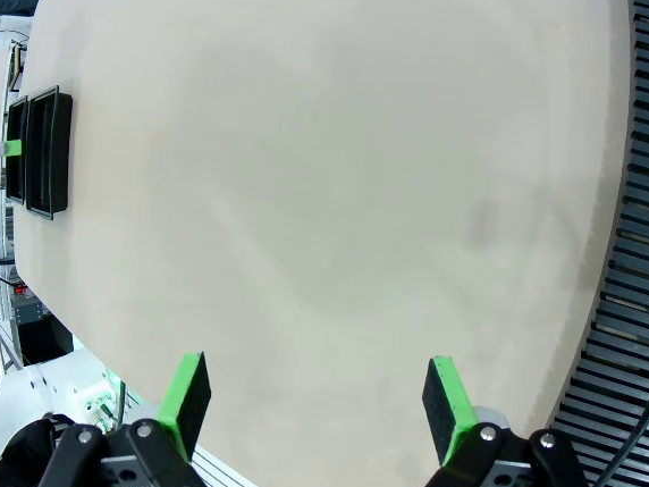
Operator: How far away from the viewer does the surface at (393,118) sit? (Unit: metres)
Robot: 0.241 m
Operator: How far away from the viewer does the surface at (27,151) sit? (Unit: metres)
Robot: 0.522 m
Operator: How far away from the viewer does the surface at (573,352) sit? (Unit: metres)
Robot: 0.196 m
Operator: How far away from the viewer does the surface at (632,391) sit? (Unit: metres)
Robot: 0.157 m
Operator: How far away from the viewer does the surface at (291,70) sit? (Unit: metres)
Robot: 0.276 m
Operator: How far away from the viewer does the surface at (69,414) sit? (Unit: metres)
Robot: 0.677 m
